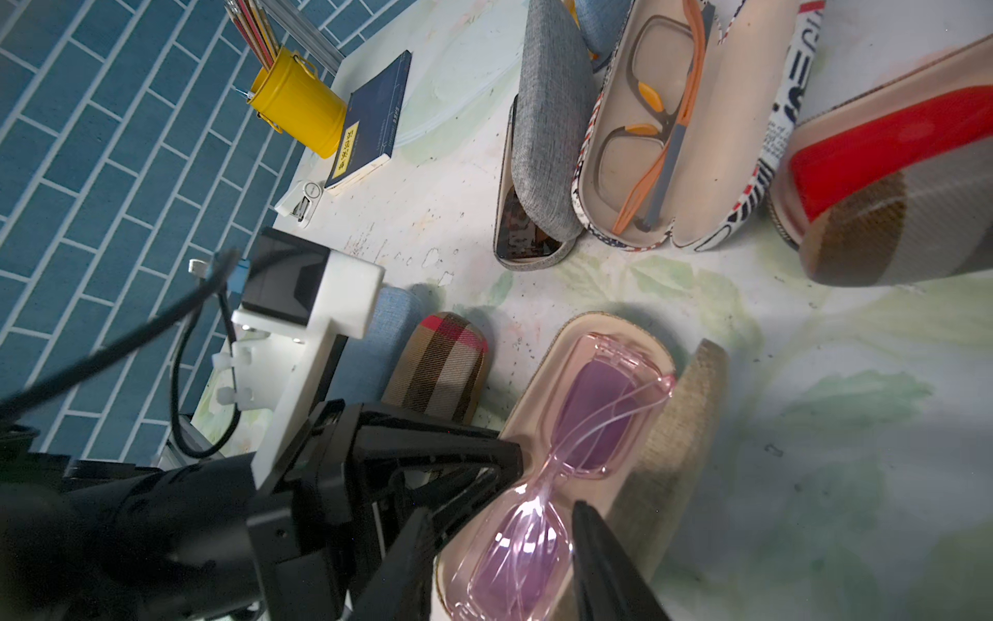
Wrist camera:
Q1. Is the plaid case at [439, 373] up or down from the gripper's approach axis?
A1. Down.

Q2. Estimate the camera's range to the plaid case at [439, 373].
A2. About 223mm.

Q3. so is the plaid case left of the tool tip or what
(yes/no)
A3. Yes.

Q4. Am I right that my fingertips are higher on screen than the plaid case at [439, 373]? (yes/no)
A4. No.

